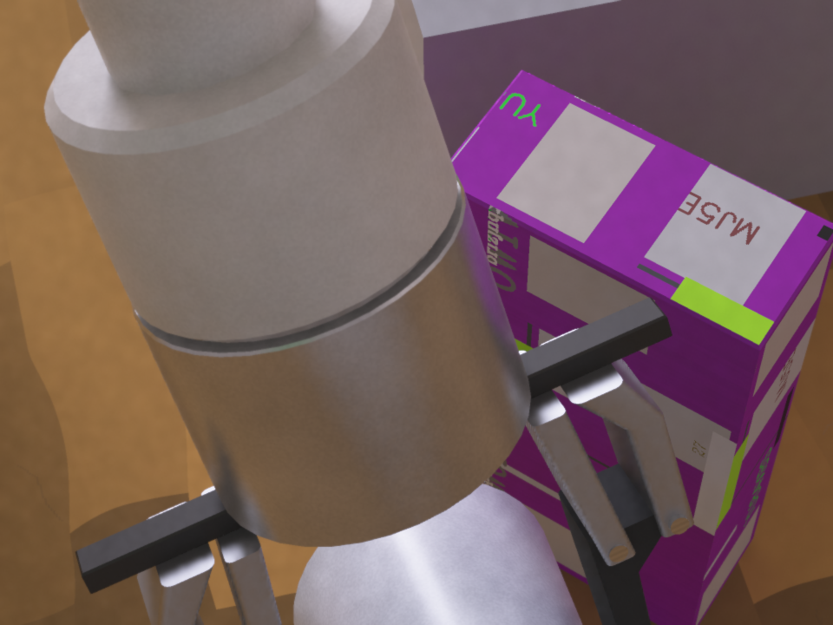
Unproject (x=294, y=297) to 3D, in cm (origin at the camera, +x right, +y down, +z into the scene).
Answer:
(-2.2, -0.3, 37.2)

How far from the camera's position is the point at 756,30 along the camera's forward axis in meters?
0.611

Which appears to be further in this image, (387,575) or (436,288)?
(387,575)

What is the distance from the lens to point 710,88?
62.9 cm

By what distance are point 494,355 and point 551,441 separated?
0.114 feet

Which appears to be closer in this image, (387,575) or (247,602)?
(247,602)

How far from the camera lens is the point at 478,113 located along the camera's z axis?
24.13 inches

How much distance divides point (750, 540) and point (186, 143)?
0.317 meters

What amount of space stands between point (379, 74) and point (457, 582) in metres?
0.160

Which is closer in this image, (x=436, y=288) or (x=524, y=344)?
(x=436, y=288)

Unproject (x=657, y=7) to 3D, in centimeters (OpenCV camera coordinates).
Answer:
(6.9, -8.8, 59.1)

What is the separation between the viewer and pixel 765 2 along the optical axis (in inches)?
23.63

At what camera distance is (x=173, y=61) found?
360 mm

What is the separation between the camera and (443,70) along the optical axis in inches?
23.31

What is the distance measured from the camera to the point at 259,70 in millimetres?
362

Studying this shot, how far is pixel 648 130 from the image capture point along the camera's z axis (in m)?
0.641

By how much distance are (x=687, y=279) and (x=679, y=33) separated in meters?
0.148
